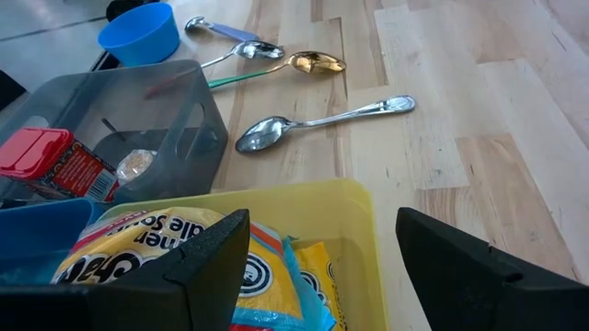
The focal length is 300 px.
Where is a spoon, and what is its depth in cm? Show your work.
Position in the image: (267, 131)
Edge pixels: (238, 140), (408, 96)
Size in pixels = √((408 − 238)² + (140 − 96)²) = 176 px
True size ≈ 17.2 cm
Depth = focal length × true size / size in pixels = 300 × 17.2 / 176 = 29.3 cm
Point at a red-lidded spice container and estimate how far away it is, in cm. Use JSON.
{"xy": [48, 161], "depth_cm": 22.9}
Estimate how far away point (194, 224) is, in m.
0.148
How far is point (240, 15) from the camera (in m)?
0.481
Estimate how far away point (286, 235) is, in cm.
21.9
